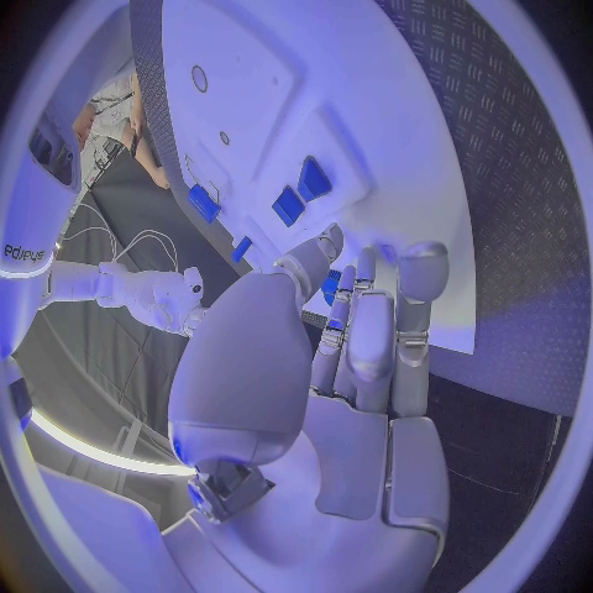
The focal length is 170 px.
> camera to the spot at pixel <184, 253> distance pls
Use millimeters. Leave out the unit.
959
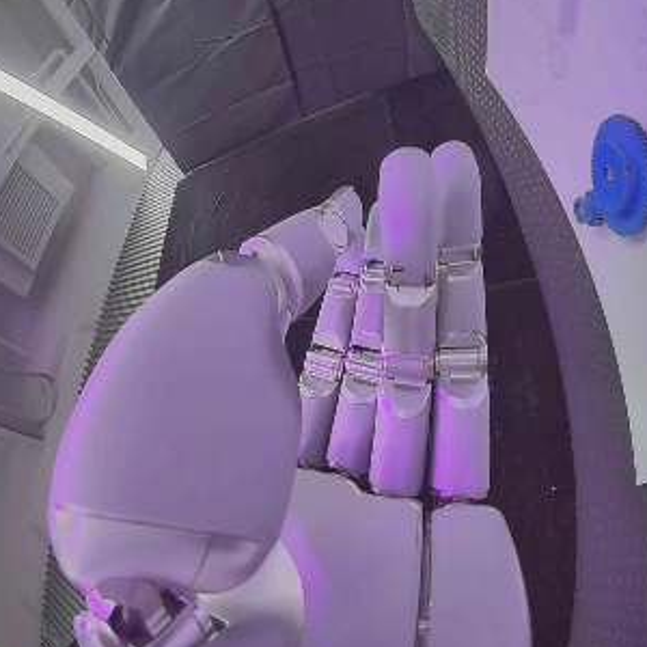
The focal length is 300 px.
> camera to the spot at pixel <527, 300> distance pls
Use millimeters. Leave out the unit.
688
